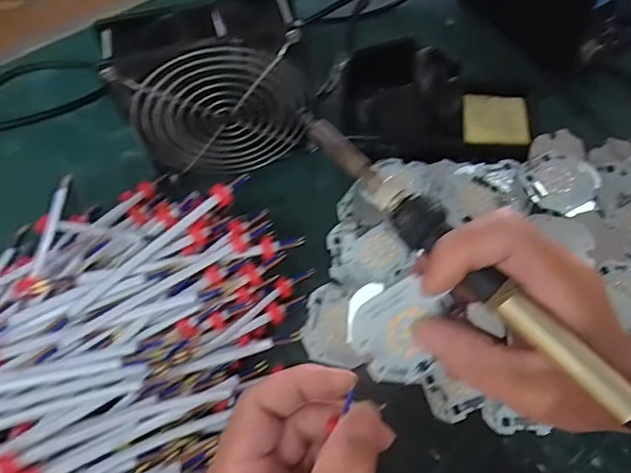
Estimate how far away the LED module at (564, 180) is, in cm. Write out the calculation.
Edges: (517, 179), (601, 179)
Physical size ≈ 6.0 cm
Apparent size = 601 - 517 = 84 px
Focal length ≈ 500 px
Distance = focal length * physical size / apparent size = 500 * 6.0 / 84 = 35.7 cm
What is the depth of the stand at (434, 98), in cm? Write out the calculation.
Edges: (340, 99), (529, 99)
Physical size ≈ 13.8 cm
Apparent size = 529 - 340 = 189 px
Distance = focal length * physical size / apparent size = 500 * 13.8 / 189 = 36.5 cm
